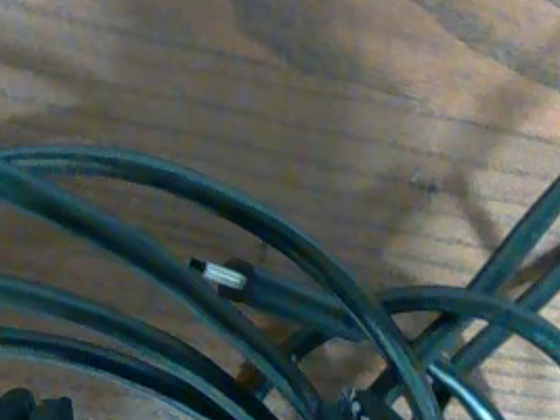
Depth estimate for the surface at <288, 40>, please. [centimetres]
13.5 cm
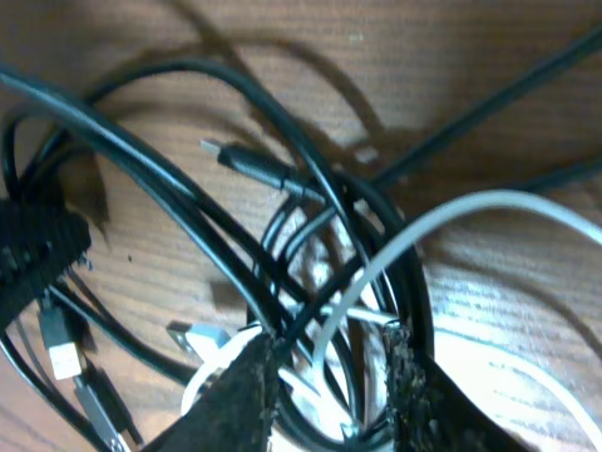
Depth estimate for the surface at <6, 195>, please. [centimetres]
18.3 cm
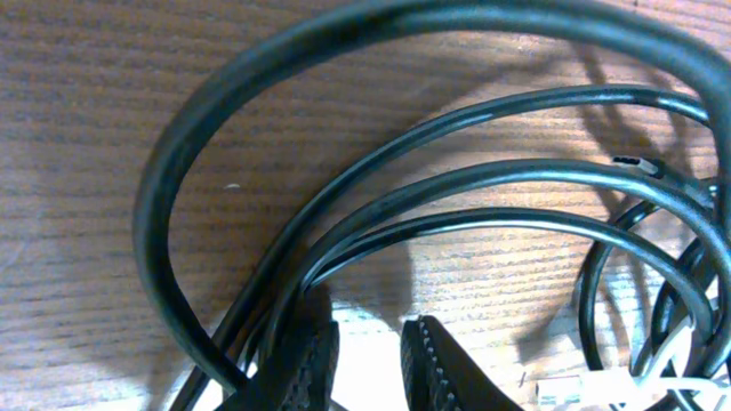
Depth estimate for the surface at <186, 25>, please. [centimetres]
7.1 cm
